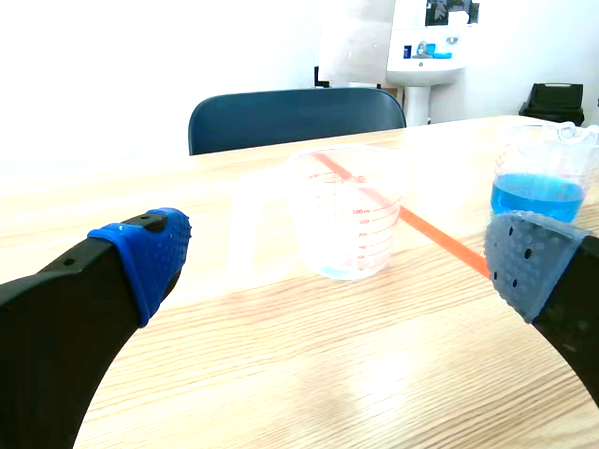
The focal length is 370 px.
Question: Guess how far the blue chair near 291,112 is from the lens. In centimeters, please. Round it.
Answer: 74 centimeters.

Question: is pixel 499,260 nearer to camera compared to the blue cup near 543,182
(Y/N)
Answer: Y

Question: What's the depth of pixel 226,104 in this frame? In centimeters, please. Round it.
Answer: The camera is 70 centimeters from pixel 226,104.

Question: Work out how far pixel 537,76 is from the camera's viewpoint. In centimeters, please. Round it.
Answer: Its depth is about 232 centimeters.

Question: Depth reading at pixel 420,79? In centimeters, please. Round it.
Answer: It's 232 centimeters away.

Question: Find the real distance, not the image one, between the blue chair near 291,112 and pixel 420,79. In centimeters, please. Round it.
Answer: Looks like 190 centimeters.

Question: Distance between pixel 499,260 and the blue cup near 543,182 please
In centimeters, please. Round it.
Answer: approx 28 centimeters

